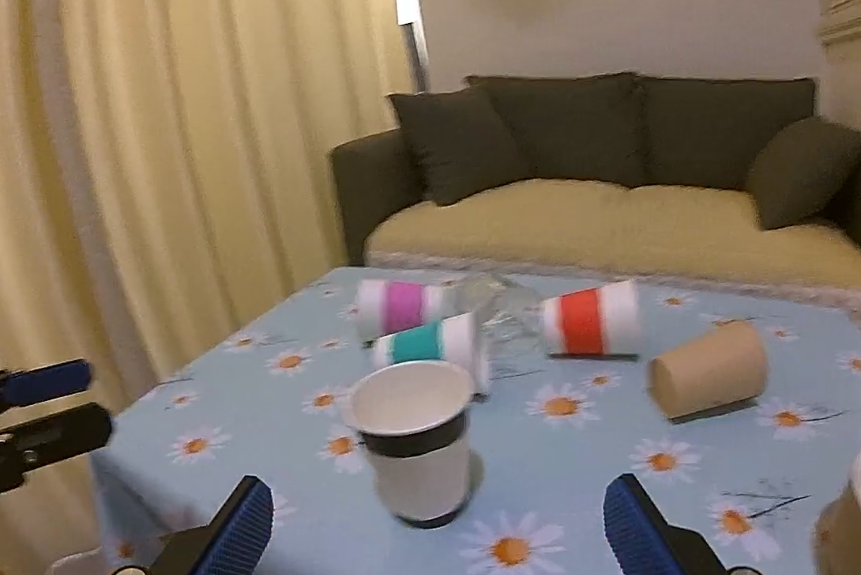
Query: Could you tell me the width of the black-banded paper cup at (407, 411)?
Result: about 6.1 centimetres
Query: How far away from the viewer does the black-banded paper cup at (407, 411) sit?
Result: about 27.9 centimetres
Query: longest dimension the black-banded paper cup at (407, 411)
Result: about 10.1 centimetres
